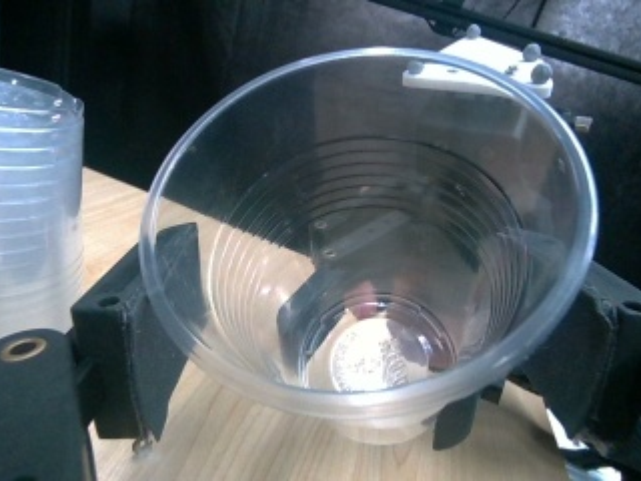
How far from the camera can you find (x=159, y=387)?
7.8cm

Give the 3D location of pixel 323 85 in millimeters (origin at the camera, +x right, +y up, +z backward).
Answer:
(1, 35, -99)

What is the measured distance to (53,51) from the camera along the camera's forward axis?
1231mm

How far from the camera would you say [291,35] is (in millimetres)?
1187

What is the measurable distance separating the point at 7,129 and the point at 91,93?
4.784ft

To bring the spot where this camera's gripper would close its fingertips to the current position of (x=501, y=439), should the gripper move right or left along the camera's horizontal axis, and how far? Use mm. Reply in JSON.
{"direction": "right", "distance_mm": 132}

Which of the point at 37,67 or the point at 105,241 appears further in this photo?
the point at 37,67

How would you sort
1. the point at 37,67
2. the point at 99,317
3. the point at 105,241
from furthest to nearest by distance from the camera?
1. the point at 37,67
2. the point at 105,241
3. the point at 99,317

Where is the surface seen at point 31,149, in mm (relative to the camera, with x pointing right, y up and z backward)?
(-81, 26, -118)

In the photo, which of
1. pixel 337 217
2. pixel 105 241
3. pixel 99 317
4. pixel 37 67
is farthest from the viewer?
pixel 37 67

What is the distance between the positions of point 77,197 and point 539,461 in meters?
0.35

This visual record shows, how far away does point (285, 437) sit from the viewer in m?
0.27

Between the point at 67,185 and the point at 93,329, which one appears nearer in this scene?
the point at 93,329

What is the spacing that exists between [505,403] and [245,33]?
116.9 cm

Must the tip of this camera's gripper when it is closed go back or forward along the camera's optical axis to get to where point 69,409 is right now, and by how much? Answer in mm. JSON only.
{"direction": "back", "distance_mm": 59}

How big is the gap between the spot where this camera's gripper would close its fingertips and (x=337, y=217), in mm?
23

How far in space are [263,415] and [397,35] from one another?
1.09m

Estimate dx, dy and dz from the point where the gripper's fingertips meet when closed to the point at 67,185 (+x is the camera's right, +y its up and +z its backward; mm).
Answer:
(-87, 24, -21)

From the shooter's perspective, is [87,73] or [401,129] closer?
[401,129]

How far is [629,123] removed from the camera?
0.98m

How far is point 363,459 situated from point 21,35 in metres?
1.52

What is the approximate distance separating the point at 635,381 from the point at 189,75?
1.39m

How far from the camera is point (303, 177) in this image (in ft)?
0.39

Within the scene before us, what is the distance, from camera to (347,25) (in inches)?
45.20

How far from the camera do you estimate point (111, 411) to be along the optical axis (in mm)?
71

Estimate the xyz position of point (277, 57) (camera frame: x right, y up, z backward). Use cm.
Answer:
(-12.2, 51.5, -121.2)

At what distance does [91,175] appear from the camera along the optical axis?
544 mm
